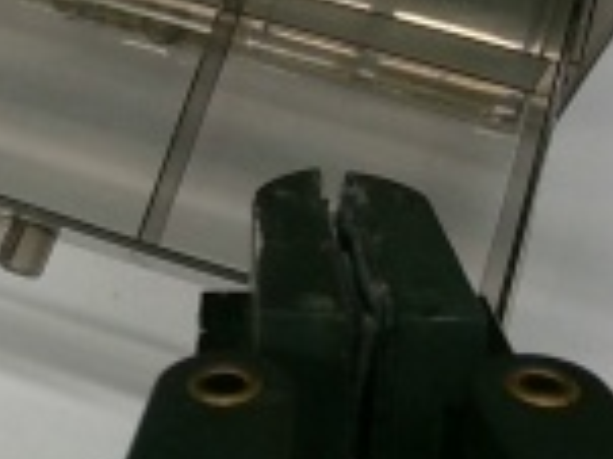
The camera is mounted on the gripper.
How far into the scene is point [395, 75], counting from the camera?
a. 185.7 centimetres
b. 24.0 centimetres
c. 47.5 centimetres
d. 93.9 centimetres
b

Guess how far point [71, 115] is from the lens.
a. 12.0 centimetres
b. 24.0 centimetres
b

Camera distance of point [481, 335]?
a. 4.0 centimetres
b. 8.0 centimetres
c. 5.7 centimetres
b

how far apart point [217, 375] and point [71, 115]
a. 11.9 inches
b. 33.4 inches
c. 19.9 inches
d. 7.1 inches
d

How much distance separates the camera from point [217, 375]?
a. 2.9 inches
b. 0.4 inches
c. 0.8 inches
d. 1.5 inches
a

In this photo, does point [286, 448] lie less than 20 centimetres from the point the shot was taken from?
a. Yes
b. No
a

